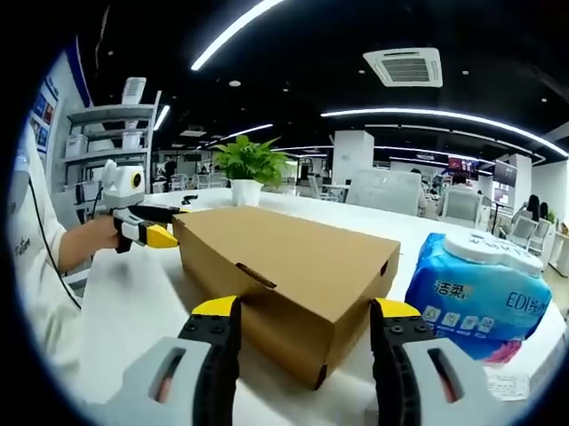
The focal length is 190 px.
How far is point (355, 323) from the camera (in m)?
0.103
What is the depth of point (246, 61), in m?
2.065
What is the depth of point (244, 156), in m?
0.761
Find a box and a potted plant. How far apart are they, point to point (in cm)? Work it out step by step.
Box: at (305, 277), depth ≈ 11.4 cm
Potted plant: at (250, 164), depth ≈ 77.2 cm
Offset across the image ≈ 34.2 cm
Depth offset = 77.2 - 11.4 = 65.8 cm
Straight-line distance = sqrt(offset across the image^2 + depth offset^2) = sqrt(34.2^2 + 65.8^2) = 74.2 cm
